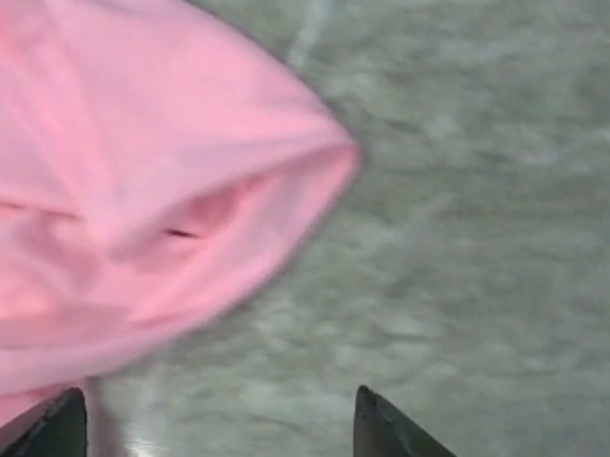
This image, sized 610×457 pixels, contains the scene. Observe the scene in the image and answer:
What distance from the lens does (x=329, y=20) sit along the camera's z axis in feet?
1.11

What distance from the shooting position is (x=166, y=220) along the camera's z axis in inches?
13.08

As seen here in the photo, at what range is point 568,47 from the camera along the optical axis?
0.34 metres

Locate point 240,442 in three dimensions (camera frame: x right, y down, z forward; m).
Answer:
(-0.029, 0.095, 0.329)

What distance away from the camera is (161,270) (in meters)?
0.33

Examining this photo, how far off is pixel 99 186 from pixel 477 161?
0.539 ft

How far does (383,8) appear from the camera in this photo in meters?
0.34

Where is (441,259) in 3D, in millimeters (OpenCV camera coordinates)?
(58, 14, 334)

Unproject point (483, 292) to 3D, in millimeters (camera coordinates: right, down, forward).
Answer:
(76, 28, 333)

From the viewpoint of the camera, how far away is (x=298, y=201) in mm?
334

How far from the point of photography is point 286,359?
331 mm

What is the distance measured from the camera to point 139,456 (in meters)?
0.33

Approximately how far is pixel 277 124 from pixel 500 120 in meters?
0.10

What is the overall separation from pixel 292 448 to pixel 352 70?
0.17 m

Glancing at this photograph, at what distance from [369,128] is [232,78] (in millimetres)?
63

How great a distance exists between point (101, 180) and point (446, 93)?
0.15 meters

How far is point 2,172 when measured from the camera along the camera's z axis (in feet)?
1.10

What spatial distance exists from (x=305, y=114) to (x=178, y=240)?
7.7cm
